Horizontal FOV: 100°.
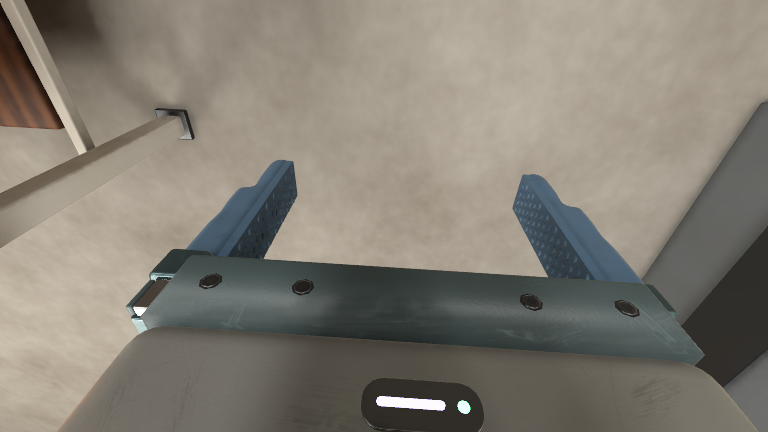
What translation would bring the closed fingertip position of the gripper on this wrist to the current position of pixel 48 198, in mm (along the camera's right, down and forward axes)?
(-703, -20, 504)

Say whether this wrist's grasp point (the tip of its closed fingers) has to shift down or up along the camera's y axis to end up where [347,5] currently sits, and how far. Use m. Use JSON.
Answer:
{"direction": "up", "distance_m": 0.557}

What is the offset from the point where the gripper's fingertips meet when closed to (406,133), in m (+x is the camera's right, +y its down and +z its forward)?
(0.064, -0.257, 0.905)

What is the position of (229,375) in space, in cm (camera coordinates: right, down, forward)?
(-2.6, 2.7, 5.4)

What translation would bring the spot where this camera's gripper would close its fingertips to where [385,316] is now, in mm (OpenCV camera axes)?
(-11, 36, -97)

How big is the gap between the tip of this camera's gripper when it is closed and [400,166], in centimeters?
98.6

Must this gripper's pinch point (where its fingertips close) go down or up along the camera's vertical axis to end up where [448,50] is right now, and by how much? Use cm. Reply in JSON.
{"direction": "up", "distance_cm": 45.9}

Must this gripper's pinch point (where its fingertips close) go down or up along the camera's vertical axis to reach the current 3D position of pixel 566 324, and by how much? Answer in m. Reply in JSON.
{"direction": "down", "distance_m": 0.038}

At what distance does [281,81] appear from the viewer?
0.997 meters

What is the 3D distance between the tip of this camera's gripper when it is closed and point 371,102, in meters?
0.923

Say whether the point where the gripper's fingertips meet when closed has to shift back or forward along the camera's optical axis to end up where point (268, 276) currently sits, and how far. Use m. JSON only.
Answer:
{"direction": "back", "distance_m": 0.089}

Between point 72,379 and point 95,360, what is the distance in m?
0.363

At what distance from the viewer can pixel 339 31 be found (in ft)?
2.997

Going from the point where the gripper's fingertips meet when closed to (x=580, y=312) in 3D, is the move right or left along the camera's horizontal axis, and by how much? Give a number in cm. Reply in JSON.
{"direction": "right", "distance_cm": 3.1}

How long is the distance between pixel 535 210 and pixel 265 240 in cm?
11.4

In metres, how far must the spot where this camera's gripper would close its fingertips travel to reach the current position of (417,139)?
0.951

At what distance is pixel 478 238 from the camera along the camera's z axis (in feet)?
4.240

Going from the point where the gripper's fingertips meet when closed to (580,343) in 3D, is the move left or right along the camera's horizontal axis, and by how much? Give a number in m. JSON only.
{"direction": "right", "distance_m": 0.027}

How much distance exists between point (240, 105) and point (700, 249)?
5.333ft

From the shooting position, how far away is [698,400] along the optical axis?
5.3 centimetres
